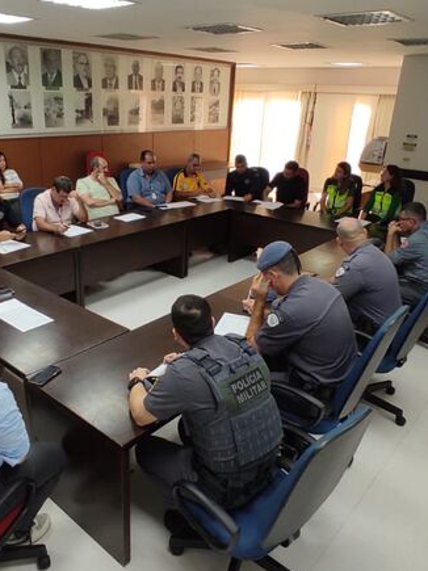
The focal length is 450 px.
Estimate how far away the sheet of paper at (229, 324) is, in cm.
252.0
